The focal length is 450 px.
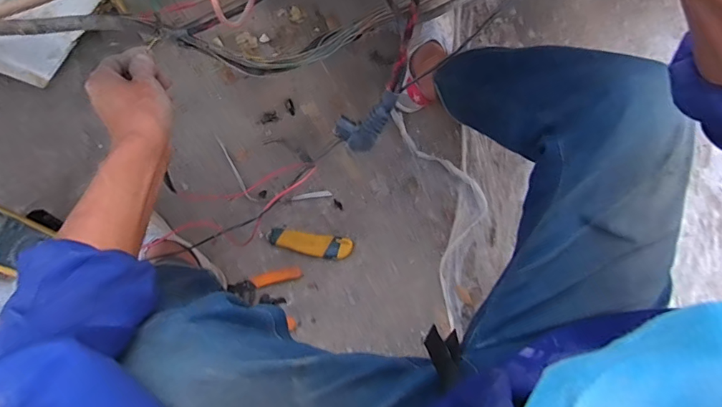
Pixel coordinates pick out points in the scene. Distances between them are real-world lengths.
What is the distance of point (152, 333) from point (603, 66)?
22.59 inches

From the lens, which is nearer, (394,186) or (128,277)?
(128,277)

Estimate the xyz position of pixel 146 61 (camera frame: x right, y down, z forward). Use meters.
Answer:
(-0.235, -0.155, 0.496)

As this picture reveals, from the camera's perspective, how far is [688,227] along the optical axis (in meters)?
0.854

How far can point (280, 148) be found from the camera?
2.966ft

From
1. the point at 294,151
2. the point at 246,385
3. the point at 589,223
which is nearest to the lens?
the point at 246,385

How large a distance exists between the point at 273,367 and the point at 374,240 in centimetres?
49.7

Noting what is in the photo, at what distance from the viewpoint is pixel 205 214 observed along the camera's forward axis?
0.825 metres

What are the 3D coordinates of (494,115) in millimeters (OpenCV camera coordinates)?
(205, -134, 694)

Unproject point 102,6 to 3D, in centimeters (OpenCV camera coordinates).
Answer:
(-55.7, -42.4, 97.6)

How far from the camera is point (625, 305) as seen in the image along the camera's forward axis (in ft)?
1.757

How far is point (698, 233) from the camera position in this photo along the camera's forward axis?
851mm

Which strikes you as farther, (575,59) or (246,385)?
(575,59)

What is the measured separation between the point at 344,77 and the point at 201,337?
0.777 meters

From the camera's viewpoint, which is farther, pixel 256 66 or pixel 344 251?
pixel 344 251

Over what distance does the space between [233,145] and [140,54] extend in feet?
1.311

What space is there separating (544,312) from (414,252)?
0.297 meters

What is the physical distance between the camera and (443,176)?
88.7cm

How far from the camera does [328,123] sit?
926 millimetres

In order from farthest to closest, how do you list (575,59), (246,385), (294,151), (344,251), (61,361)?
(294,151) > (344,251) > (575,59) > (246,385) > (61,361)

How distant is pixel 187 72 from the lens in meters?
0.958

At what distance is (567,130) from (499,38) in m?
0.570

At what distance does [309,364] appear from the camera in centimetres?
37.9
